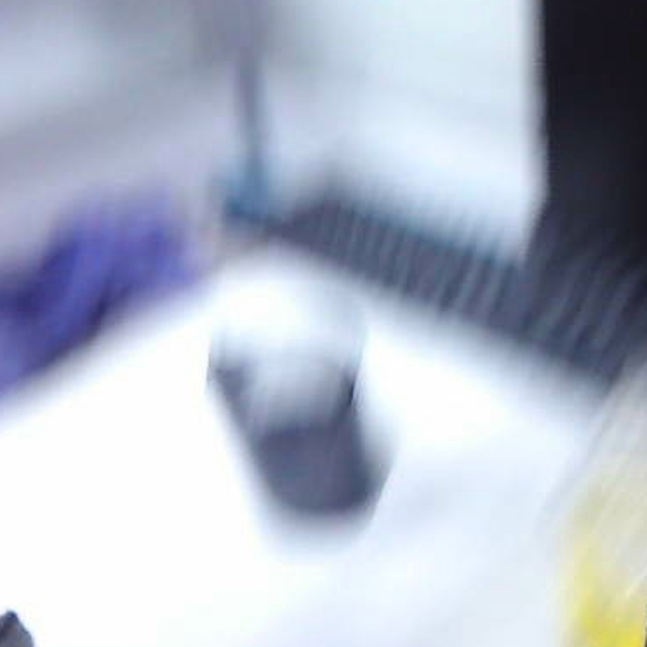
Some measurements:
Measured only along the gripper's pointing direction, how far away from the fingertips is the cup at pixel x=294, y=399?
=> Something like 24.2 cm.
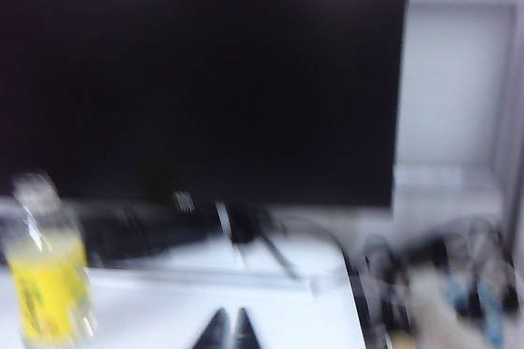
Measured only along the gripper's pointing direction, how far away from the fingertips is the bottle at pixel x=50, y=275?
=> Something like 20.4 cm.
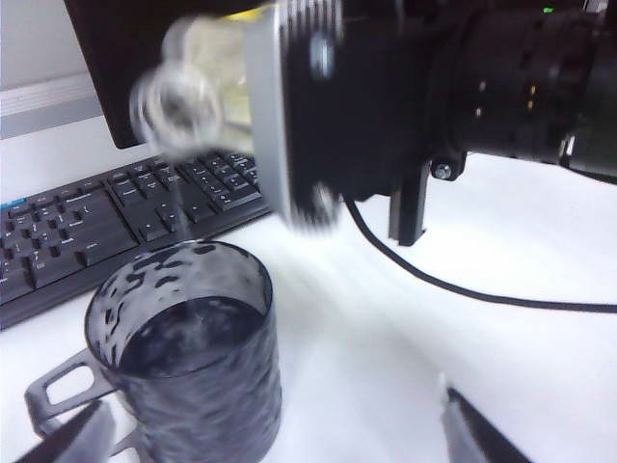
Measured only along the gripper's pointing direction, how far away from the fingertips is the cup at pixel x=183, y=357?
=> Something like 10.8 cm.
